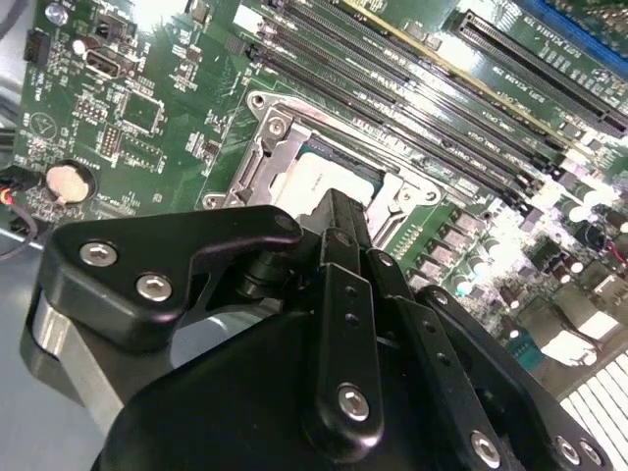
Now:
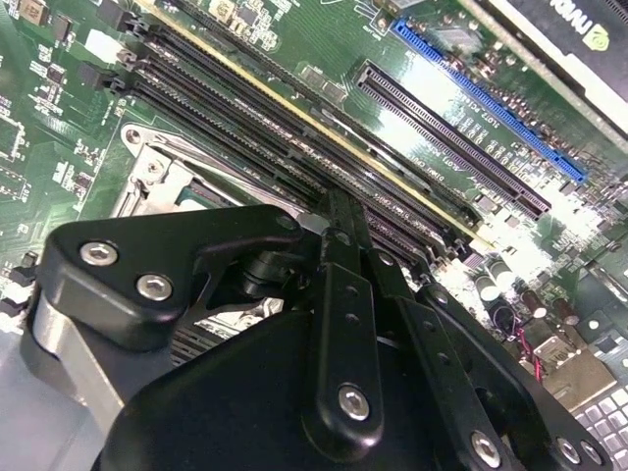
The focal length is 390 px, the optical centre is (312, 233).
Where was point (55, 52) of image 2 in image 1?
[193, 34]
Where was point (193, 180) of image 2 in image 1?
[311, 135]
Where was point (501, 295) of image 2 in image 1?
[585, 219]
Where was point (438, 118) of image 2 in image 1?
[526, 53]
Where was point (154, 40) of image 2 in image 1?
[282, 13]
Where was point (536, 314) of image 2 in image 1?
[622, 229]
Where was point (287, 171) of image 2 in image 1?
[392, 119]
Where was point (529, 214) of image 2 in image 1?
[613, 132]
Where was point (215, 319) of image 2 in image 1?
hidden
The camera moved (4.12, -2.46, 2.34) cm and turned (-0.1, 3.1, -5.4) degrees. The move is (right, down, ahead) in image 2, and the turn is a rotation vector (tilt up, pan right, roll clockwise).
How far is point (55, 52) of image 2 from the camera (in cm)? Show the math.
Same point in image 1: (193, 34)
Lens distortion: small
Without the rotation = (193, 34) rotated by (0.1, -3.1, 5.4) degrees = (189, 18)
Disparity in x = 189 - 55 = 134 px
Pixels from centre = 189 - 312 = -123 px
Depth = (focal length * move right - pixels from centre * move ahead) / disparity = (390 * 4.12 - (-123) * 2.34) / 134 = (1606.8 - (-287.82)) / 134 = 1894.62 / 134 = 14.1 cm
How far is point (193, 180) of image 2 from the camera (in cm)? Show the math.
Same point in image 1: (311, 135)
Lens distortion: small
Without the rotation = (311, 135) rotated by (0.1, -3.1, 5.4) degrees = (299, 134)
Disparity in x = 299 - 193 = 106 px
Pixels from centre = 299 - 312 = -13 px
Depth = (focal length * move right - pixels from centre * move ahead) / disparity = (390 * 4.12 - (-13) * 2.34) / 106 = (1606.8 - (-30.42)) / 106 = 1637.22 / 106 = 15.4 cm
